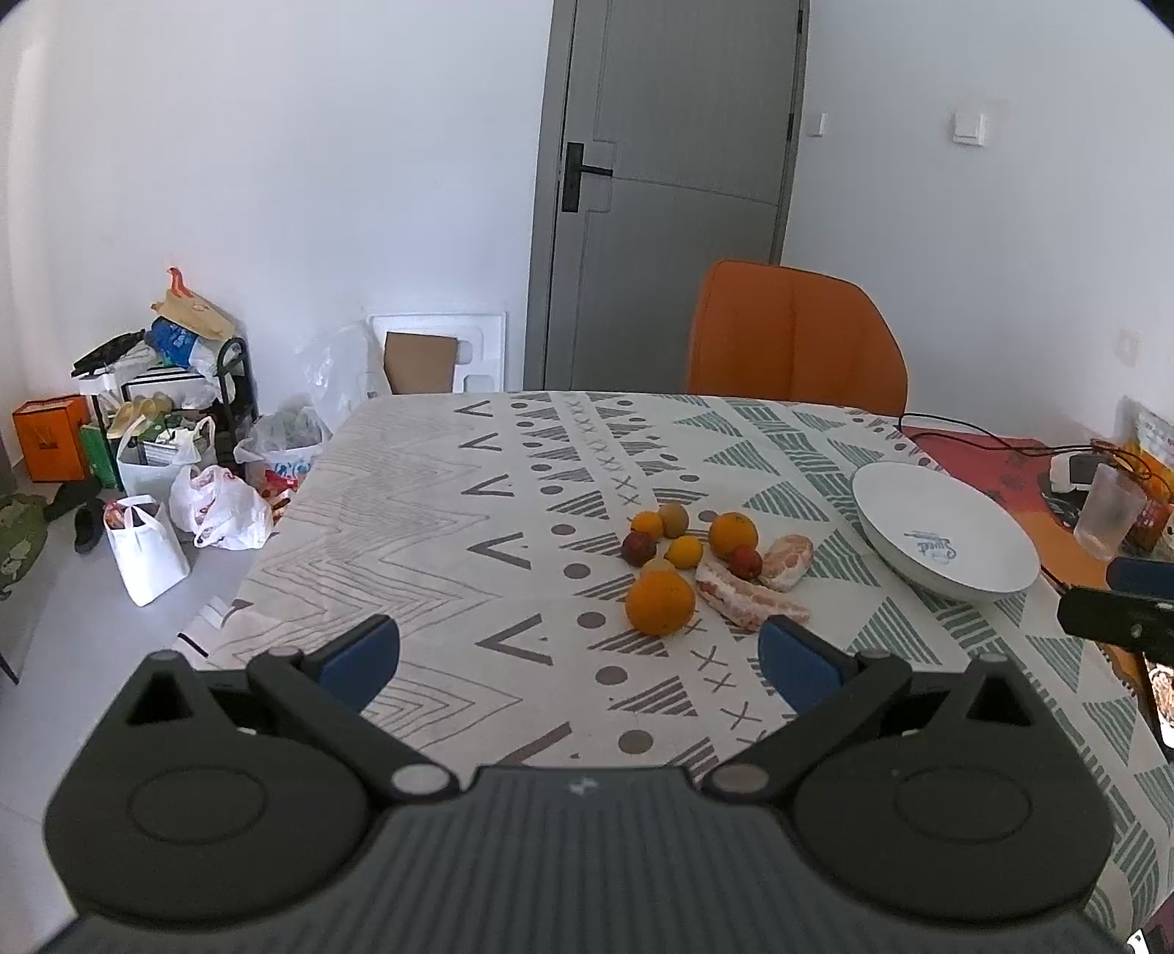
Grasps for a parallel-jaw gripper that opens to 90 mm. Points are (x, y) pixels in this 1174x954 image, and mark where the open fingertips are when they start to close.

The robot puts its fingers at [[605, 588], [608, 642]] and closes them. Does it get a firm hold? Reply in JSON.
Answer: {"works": false, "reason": "slips"}

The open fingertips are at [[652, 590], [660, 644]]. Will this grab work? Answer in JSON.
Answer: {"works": true}

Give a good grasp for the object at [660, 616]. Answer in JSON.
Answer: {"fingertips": [[611, 616], [698, 612]]}

